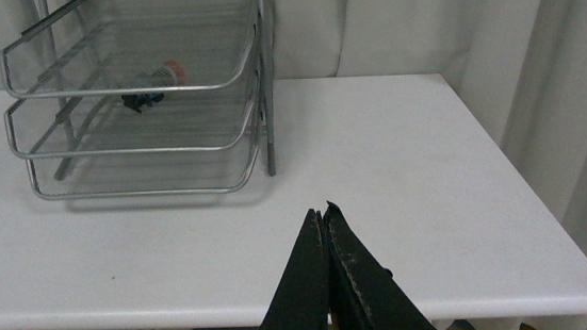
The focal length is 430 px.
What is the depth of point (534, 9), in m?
0.614
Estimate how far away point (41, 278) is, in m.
0.419
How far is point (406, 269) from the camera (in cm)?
41.4
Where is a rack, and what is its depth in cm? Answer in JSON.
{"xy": [88, 116], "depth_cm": 63.5}
